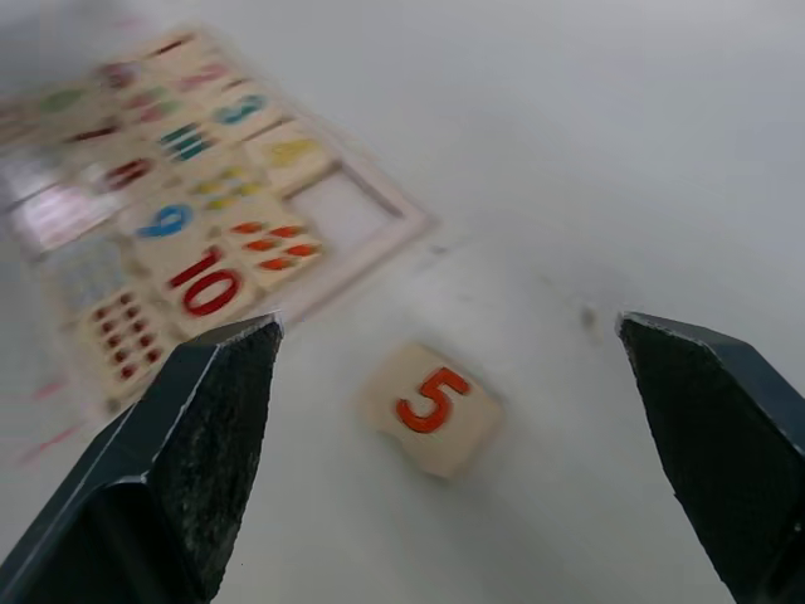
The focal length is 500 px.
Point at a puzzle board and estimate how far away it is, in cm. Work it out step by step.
Position in the image: (185, 204)
Edge pixels: (34, 271), (321, 125)
Apparent span = sqrt((321 - 34)^2 + (271 - 125)^2) = 322 px
Actual span: about 12.3 cm
Depth = focal length * actual span / apparent span = 500 * 12.3 / 322 = 19.1 cm
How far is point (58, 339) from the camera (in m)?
0.164
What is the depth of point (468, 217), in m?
0.182
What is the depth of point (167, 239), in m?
0.181
